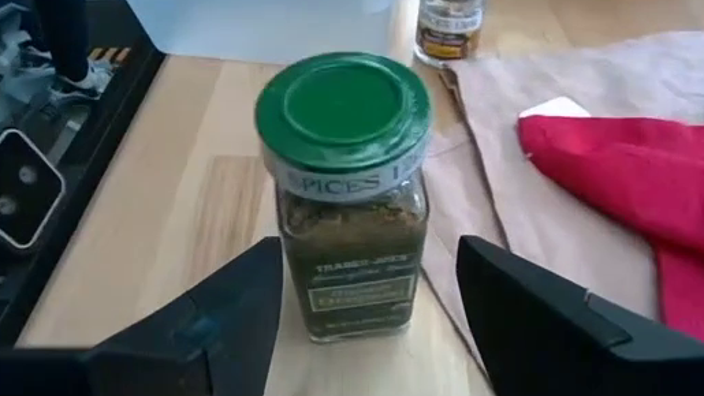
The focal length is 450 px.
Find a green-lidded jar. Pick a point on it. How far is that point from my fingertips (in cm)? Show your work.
Where the fingertips would meet: at (371, 258), depth ≈ 10.9 cm
Green-lidded jar: at (343, 105), depth ≈ 11.0 cm
Ahead = object depth − fingertip depth = 11.0 − 10.9 = 0.1 cm
Right of the fingertips ≈ -0.7 cm
Down from the fingertips ≈ -3.7 cm
Straight-line distance = √(ahead² + right² + down²) = √(0.1² + (-0.7)² + (-3.7)²) = 3.8 cm
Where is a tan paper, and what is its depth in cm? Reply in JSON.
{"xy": [665, 77], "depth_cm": 26.1}
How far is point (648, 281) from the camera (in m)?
0.180
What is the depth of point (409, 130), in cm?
10.4
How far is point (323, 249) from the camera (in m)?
0.124
